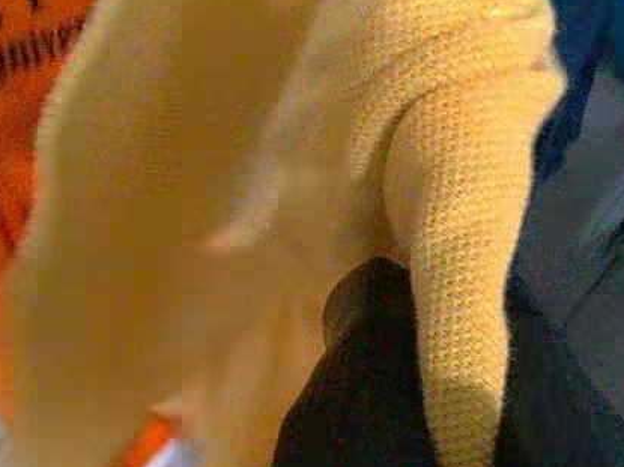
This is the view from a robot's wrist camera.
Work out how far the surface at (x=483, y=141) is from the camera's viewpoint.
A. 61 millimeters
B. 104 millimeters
A
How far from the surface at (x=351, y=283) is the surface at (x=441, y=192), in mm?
19 millimeters
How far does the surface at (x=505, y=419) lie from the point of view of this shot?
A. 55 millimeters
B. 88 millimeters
A
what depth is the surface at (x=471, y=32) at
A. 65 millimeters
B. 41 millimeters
A
